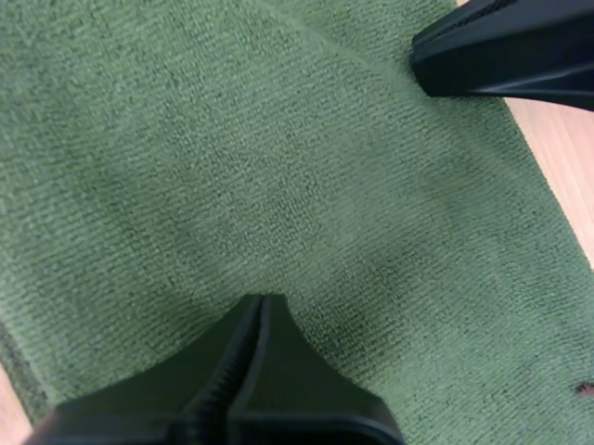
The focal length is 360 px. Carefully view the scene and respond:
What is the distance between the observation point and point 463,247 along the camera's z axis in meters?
0.147

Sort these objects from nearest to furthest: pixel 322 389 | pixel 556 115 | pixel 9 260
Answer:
pixel 322 389
pixel 9 260
pixel 556 115

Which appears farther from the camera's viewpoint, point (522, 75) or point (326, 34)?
point (326, 34)

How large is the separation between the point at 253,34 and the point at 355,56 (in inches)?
1.59

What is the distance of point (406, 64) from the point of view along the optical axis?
0.147 meters

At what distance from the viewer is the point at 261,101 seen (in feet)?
0.413

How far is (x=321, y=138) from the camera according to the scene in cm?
13.2

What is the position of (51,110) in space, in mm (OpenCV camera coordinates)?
(-75, -33, 106)

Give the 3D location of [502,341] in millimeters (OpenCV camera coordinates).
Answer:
(83, 51, 150)

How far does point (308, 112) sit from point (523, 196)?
0.104m

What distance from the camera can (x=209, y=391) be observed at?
62 mm

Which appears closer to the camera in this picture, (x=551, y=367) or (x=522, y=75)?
(x=522, y=75)

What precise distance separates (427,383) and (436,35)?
5.21 inches

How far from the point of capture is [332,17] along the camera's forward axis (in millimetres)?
138

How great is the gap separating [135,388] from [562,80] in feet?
0.453

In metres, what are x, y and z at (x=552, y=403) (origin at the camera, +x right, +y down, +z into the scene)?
(0.109, 0.080, 0.156)

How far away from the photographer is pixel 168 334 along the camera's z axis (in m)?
0.112

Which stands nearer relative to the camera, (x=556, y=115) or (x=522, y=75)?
(x=522, y=75)

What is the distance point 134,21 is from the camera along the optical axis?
115mm

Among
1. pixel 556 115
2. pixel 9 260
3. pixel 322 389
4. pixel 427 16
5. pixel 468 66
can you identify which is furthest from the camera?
pixel 556 115

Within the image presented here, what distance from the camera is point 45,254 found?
0.102 meters

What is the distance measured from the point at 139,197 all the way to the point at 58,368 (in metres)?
0.054

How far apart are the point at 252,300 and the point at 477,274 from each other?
0.311 feet
